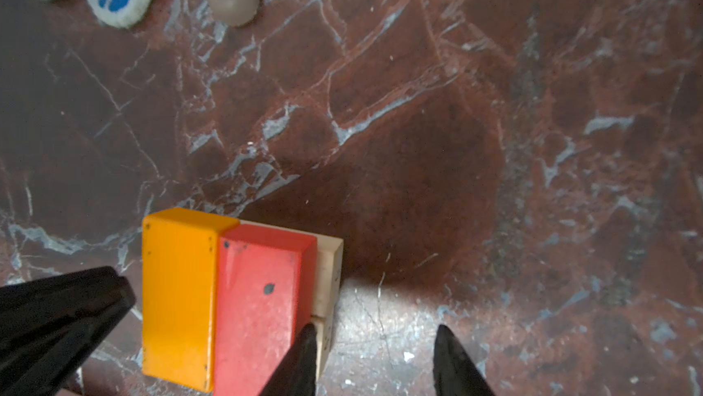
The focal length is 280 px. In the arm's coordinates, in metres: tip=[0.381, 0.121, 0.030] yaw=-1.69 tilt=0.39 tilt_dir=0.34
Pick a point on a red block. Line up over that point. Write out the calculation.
Red block: pixel (266, 257)
Where the gripper would land: (379, 301)
Gap right in the picture ≈ -0.032 m
Gap up in the picture ≈ 0.027 m
Picture right, in the arm's axes = (cos(yaw), sin(yaw)) = (cos(-1.69), sin(-1.69)) = (-0.119, -0.993)
Picture up, in the arm's axes = (-sin(yaw), cos(yaw)) = (0.993, -0.119)
Move = gap right · picture right + gap up · picture up = -0.032 · (-0.119, -0.993) + 0.027 · (0.993, -0.119) = (0.031, 0.029) m
New position = tip + move = (0.381, 0.121) + (0.031, 0.029) = (0.412, 0.150) m
Distance to move = √(0.031² + 0.029²) = 0.042 m
Lined up before moving (within 0.02 m)? 0.042 ≥ 0.02, so no
